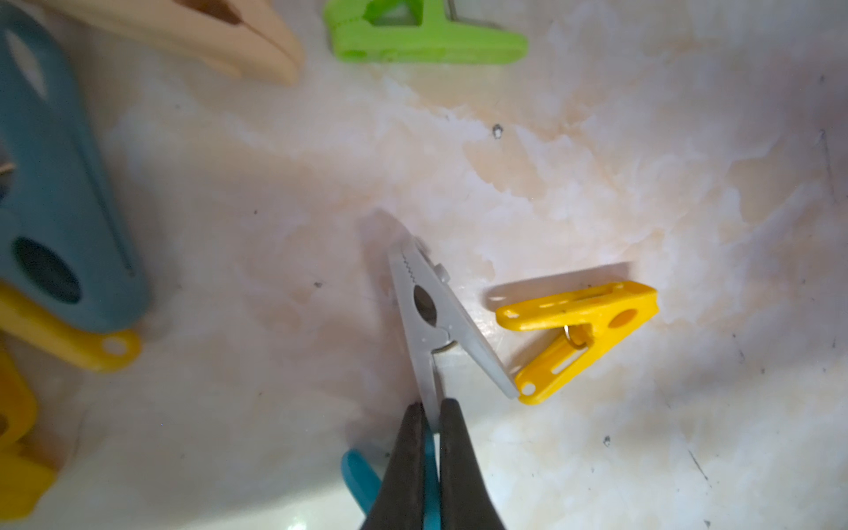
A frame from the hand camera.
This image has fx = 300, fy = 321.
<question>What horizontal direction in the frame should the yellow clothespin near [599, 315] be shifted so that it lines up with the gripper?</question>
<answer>left</answer>
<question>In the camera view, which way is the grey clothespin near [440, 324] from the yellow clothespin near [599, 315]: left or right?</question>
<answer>left</answer>
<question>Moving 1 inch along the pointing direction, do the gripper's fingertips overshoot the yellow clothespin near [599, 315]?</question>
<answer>yes</answer>
